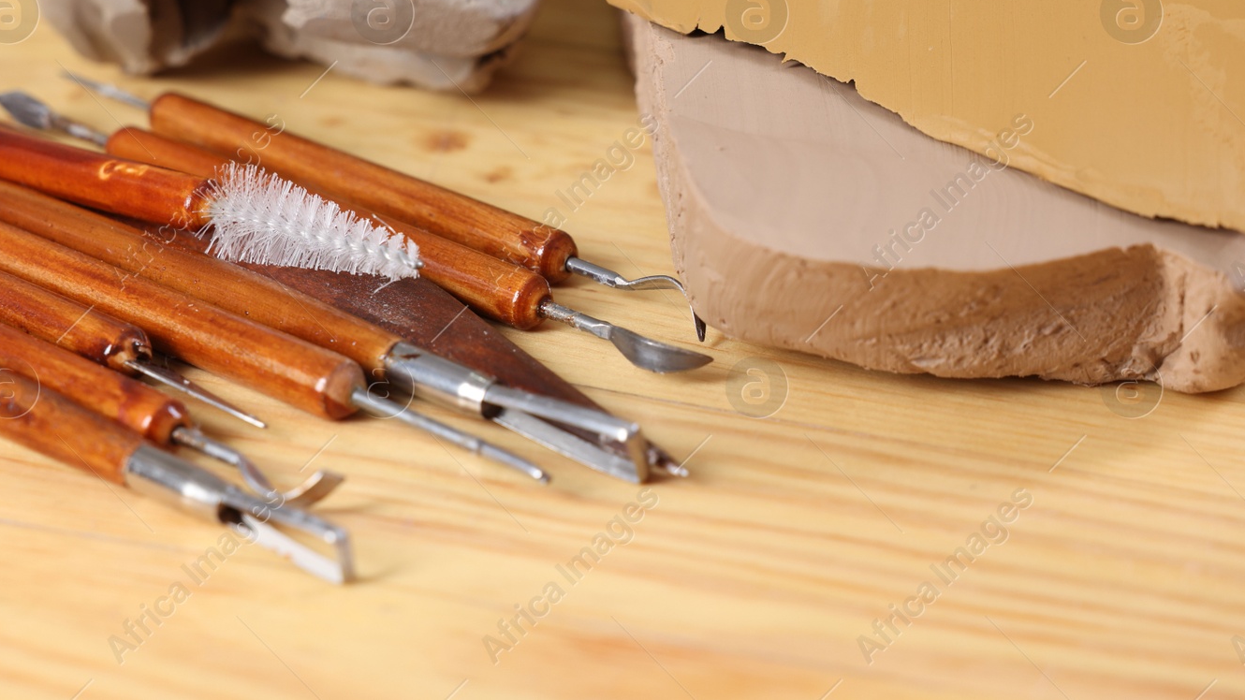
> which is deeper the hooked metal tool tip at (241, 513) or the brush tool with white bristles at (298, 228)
The brush tool with white bristles.
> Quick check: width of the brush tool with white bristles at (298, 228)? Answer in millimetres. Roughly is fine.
12 mm.
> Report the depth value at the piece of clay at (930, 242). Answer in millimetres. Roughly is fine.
277 mm.
